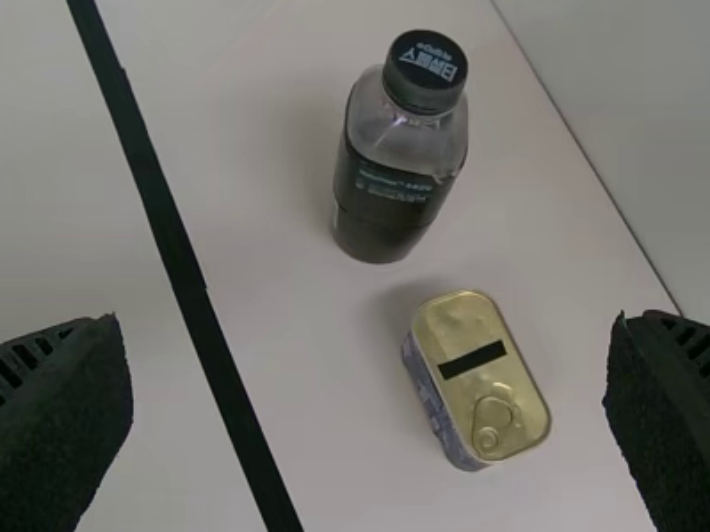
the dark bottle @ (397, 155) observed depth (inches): 14
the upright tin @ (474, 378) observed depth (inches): 16
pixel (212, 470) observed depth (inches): 16
